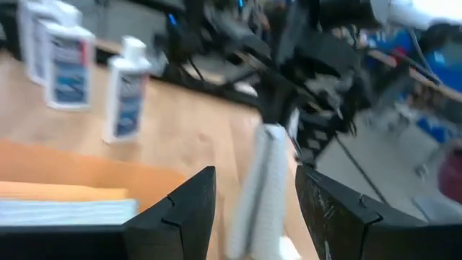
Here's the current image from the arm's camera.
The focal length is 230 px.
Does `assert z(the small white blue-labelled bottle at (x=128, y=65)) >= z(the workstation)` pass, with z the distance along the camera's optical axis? no
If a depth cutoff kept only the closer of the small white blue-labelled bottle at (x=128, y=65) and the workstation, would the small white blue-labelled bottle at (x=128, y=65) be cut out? no
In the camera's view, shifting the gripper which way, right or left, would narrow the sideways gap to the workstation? left
